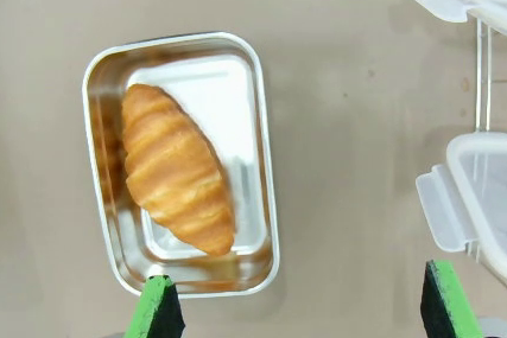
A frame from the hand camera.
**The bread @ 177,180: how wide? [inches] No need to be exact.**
3

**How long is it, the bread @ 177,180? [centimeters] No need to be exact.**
14

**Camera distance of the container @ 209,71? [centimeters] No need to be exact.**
32

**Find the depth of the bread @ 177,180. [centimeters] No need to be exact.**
30

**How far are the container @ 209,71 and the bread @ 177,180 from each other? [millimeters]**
89

